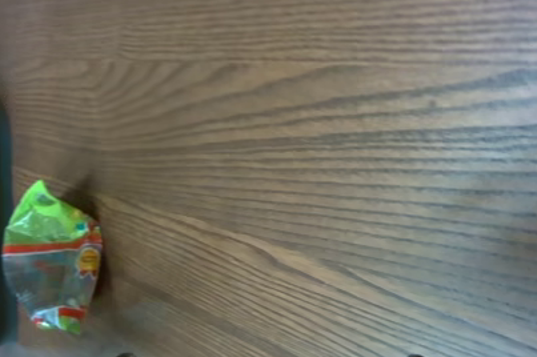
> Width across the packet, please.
To grasp the packet, the gripper must open about 3.7 inches.
